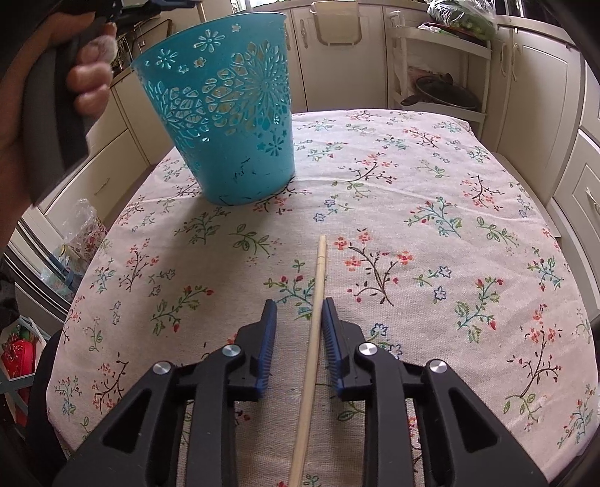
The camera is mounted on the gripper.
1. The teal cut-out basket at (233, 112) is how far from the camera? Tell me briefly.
About 5.2 in.
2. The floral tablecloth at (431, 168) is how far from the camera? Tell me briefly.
About 7.8 in.
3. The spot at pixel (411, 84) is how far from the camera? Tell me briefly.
About 24.7 in.
